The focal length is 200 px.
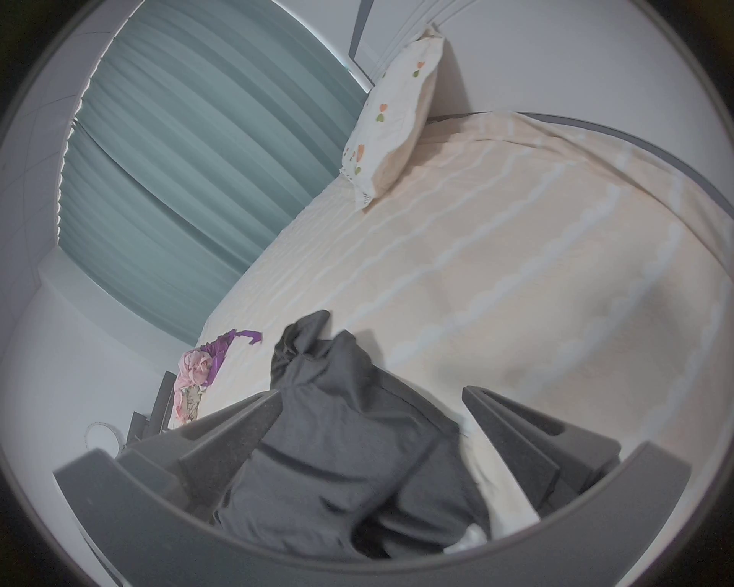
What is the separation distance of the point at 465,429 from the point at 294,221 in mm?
1084

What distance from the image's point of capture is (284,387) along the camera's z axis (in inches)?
9.88

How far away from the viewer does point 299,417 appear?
20.8cm

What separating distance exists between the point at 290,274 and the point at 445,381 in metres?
0.477

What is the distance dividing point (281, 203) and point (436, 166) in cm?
125.2

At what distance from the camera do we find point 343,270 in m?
0.335

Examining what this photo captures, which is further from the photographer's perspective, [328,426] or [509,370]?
[328,426]

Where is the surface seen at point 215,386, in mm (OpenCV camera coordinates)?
(-449, 278, 469)

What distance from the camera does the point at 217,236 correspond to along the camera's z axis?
1305mm

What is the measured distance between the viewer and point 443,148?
0.368 meters

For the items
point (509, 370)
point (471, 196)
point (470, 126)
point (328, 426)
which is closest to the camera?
point (509, 370)

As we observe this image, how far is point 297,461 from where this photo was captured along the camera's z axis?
0.172 metres

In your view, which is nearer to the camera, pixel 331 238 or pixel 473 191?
pixel 473 191

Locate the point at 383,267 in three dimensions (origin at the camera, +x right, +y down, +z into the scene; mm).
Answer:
(24, -36, 271)

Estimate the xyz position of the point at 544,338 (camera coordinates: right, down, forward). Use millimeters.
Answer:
(128, 32, 111)

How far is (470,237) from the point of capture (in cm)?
20.6

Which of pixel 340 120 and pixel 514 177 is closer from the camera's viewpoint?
pixel 514 177

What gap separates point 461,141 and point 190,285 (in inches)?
86.09

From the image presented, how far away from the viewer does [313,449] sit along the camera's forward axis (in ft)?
0.565

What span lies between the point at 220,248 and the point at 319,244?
55.27 inches

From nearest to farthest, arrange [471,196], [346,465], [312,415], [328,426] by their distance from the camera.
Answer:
1. [346,465]
2. [328,426]
3. [312,415]
4. [471,196]

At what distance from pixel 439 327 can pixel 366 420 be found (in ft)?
0.347

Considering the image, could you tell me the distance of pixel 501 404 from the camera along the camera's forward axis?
0.211 feet
